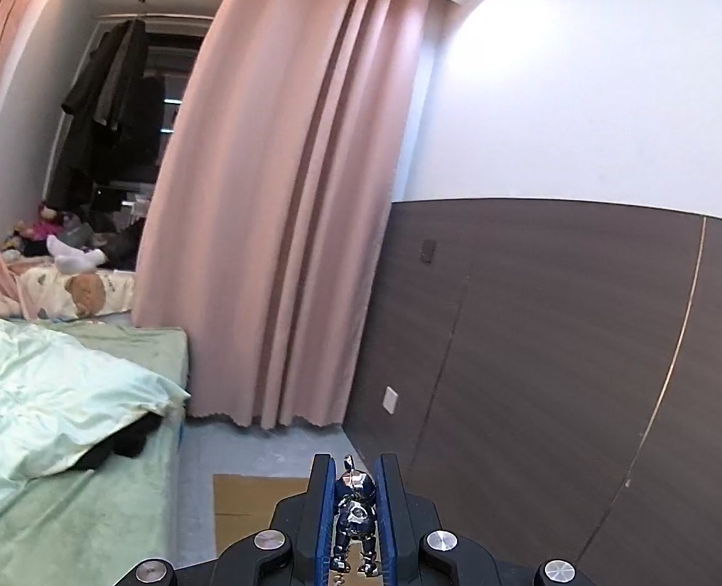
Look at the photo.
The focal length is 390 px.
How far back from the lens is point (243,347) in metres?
1.61 metres.
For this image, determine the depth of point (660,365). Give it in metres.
0.57 metres.
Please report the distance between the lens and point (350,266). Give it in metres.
1.72 metres.
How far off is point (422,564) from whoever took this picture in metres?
0.06 metres.
